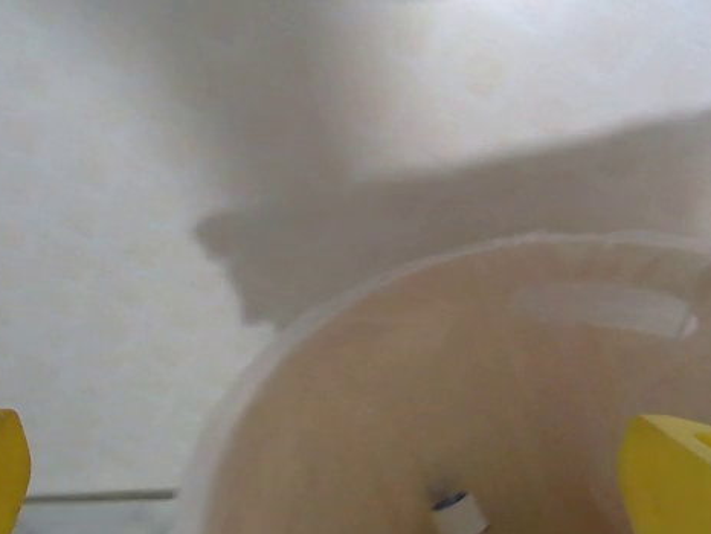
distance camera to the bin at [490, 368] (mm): 344
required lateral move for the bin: right
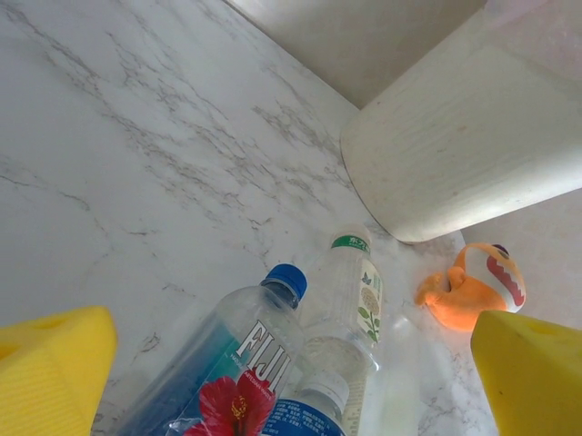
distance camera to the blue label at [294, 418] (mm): 195
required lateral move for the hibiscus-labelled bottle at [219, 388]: left
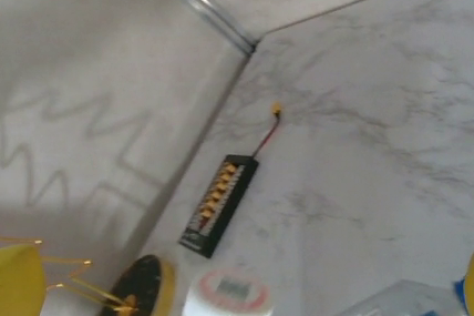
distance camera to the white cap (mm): 137
